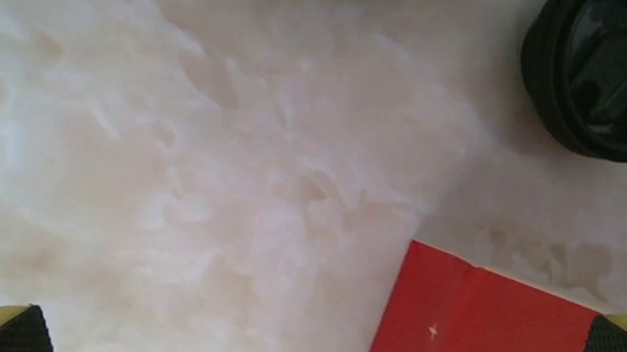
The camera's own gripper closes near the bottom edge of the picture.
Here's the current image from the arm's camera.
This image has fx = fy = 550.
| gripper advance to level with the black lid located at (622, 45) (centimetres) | 18.0 |
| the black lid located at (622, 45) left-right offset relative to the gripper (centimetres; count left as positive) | -14.3 |
